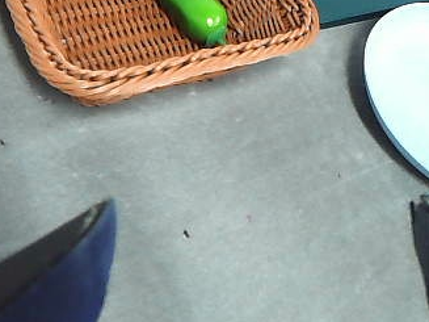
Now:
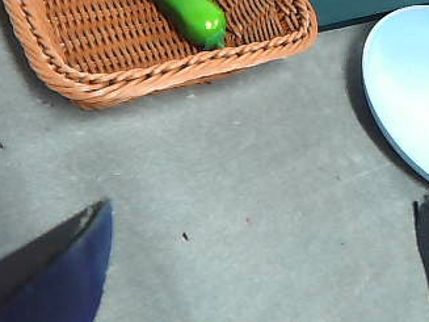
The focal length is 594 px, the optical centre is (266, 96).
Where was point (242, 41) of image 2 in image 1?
[243, 38]
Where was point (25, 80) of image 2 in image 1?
[26, 77]
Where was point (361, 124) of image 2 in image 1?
[362, 121]
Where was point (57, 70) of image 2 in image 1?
[58, 66]
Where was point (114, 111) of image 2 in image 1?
[115, 107]
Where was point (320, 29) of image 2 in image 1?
[322, 26]
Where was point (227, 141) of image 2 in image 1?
[228, 138]
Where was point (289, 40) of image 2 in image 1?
[290, 37]
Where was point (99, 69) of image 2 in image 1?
[100, 65]
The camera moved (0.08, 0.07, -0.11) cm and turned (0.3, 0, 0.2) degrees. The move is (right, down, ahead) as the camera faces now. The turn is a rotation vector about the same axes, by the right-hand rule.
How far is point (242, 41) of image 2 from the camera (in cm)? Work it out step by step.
In image 1: (243, 38)
Lens distortion: small
Without the rotation = (243, 38) rotated by (-0.3, 0, -0.2) degrees = (243, 41)
Disparity in x = 243 - 242 = 1 px, too small to triangulate
Estimated depth ≈ 45.1 cm
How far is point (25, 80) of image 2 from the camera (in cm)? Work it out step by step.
In image 1: (26, 77)
Lens distortion: small
Without the rotation = (26, 77) rotated by (-0.3, 0, -0.2) degrees = (26, 81)
Disparity in x = 26 - 25 = 1 px, too small to triangulate
Estimated depth ≈ 38.9 cm
